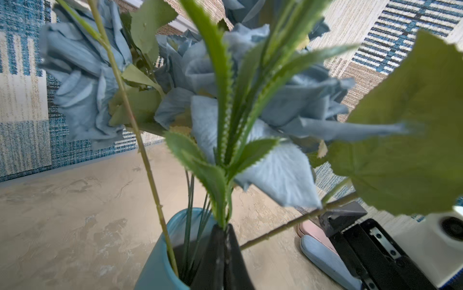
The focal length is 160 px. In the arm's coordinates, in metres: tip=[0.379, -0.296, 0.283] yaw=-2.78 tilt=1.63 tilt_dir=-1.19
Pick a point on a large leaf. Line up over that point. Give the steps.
Large leaf: pixel (404, 171)
Going straight down, the gripper lands at: (221, 233)
Offset right in the image ~ 0.085 m
Offset up in the image ~ 0.009 m
Image right, in the arm's axes = (cos(yaw), sin(yaw)) = (cos(-2.78), sin(-2.78)) = (-0.935, -0.354)
Image up, in the arm's axes = (-sin(yaw), cos(yaw)) = (0.354, -0.935)
Move = offset right * image right + offset up * image up = 0.085 * (-0.935, -0.354) + 0.009 * (0.354, -0.935) = (-0.076, -0.039) m
Goal = tip + move = (0.379, -0.296) + (-0.076, -0.039) = (0.303, -0.335) m
Distance to move = sqrt((-0.076)**2 + (-0.039)**2) = 0.085 m
Lined up before moving (within 0.02 m)? 0.085 >= 0.02, so no
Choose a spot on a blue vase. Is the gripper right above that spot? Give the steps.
Blue vase: pixel (158, 277)
Going straight down, the gripper lands at: (221, 233)
Offset right in the image ~ -0.026 m
Offset up in the image ~ 0.005 m, ignoring height (the point only appears below the landing spot because of the viewpoint)
Image right, in the arm's axes = (cos(yaw), sin(yaw)) = (cos(-2.78), sin(-2.78)) = (-0.935, -0.354)
Image up, in the arm's axes = (-sin(yaw), cos(yaw)) = (0.354, -0.935)
Move = offset right * image right + offset up * image up = -0.026 * (-0.935, -0.354) + 0.005 * (0.354, -0.935) = (0.026, 0.005) m
Goal = tip + move = (0.379, -0.296) + (0.026, 0.005) = (0.405, -0.291) m
Distance to move = sqrt(0.026**2 + 0.005**2) = 0.026 m
Lined up (within 0.02 m)? 0.026 >= 0.02, so no
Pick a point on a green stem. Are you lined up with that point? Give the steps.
Green stem: pixel (103, 40)
Going straight down, the gripper lands at: (221, 233)
Offset right in the image ~ -0.099 m
Offset up in the image ~ 0.045 m
Image right, in the arm's axes = (cos(yaw), sin(yaw)) = (cos(-2.78), sin(-2.78)) = (-0.935, -0.354)
Image up, in the arm's axes = (-sin(yaw), cos(yaw)) = (0.354, -0.935)
Move = offset right * image right + offset up * image up = -0.099 * (-0.935, -0.354) + 0.045 * (0.354, -0.935) = (0.108, -0.007) m
Goal = tip + move = (0.379, -0.296) + (0.108, -0.007) = (0.487, -0.303) m
Distance to move = sqrt(0.108**2 + (-0.007)**2) = 0.108 m
Lined up (within 0.02 m)? 0.108 >= 0.02, so no
